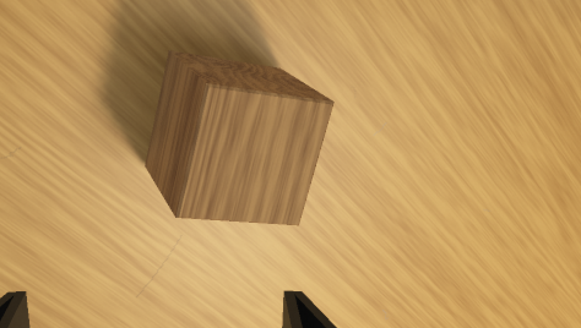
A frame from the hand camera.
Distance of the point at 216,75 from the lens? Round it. 22 cm.
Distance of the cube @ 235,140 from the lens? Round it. 22 cm.
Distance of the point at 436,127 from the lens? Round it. 31 cm.
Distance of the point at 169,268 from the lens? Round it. 28 cm.
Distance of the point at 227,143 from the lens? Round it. 22 cm.
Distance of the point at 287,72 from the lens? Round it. 26 cm.
